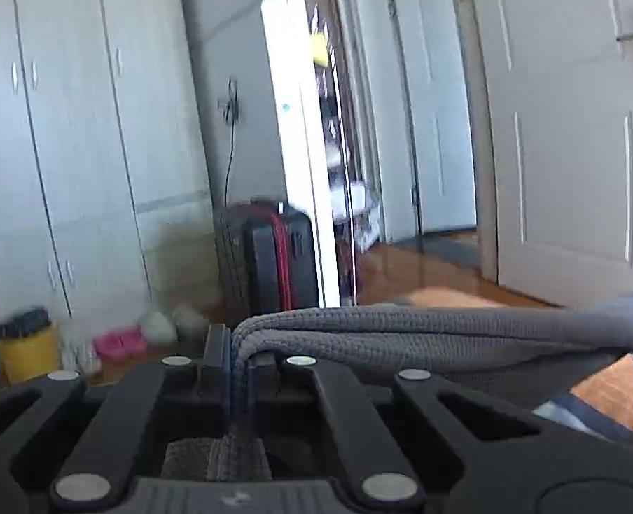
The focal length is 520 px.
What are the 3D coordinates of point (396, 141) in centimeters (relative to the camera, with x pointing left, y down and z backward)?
(-50.9, -71.0, -319.1)

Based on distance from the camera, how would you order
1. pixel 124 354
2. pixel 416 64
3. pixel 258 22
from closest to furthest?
pixel 258 22 < pixel 124 354 < pixel 416 64

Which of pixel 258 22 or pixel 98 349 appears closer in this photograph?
pixel 258 22

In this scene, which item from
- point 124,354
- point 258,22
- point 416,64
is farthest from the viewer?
point 416,64

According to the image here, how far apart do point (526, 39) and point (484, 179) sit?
0.637 metres

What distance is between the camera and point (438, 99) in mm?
3144

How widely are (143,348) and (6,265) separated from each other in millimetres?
614

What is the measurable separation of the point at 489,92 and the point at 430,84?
1221 mm

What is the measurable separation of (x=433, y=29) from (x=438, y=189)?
1007 millimetres

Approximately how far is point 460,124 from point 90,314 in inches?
92.43

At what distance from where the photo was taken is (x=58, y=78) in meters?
1.720

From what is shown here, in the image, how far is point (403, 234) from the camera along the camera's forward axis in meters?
3.251

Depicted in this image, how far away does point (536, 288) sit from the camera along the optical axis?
1.969 m

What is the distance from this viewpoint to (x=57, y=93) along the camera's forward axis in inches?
68.07

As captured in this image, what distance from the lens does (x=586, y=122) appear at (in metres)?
1.597

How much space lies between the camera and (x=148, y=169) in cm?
201.2

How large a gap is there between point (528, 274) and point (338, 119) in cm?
97.3

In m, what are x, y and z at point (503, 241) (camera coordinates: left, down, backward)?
(-0.795, -0.055, -2.122)

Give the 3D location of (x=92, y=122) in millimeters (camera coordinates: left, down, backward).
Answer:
(850, -518, -1837)

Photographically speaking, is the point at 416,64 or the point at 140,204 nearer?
the point at 140,204

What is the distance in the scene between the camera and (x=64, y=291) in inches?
73.50

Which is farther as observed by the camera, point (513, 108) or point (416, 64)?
point (416, 64)

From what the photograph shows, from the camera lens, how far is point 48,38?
166.7 cm
